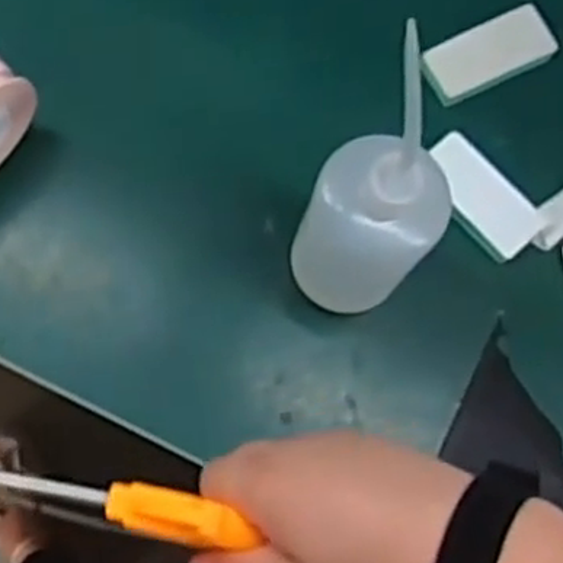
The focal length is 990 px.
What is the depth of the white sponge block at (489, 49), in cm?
71.1
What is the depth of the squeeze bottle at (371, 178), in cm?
56.6
